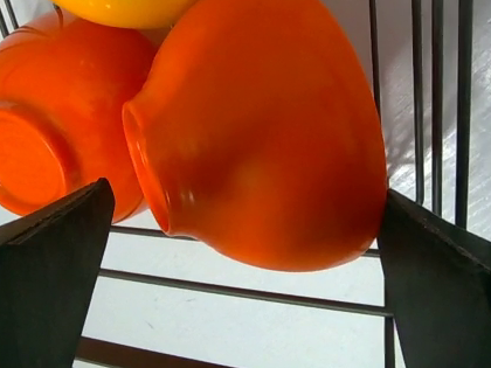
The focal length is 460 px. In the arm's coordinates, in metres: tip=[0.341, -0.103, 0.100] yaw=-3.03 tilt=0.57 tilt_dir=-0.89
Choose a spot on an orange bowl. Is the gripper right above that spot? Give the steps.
Orange bowl: pixel (254, 133)
Spot straight below the gripper: (243, 196)
Gap right in the picture: about 0.006 m
Gap up in the picture: about 0.026 m
Picture right, in the arm's axes = (cos(yaw), sin(yaw)) = (cos(-3.03), sin(-3.03)) = (-0.994, -0.111)
Picture up, in the arm's axes = (-sin(yaw), cos(yaw)) = (0.111, -0.994)
Move = gap right * picture right + gap up * picture up = 0.006 * (-0.994, -0.111) + 0.026 * (0.111, -0.994) = (-0.003, -0.027) m
New position = tip + move = (0.341, -0.103) + (-0.003, -0.027) = (0.338, -0.130) m
Distance to move = sqrt((-0.003)^2 + (-0.027)^2) = 0.027 m
Lined up (within 0.02 m)? 0.027 >= 0.02, so no
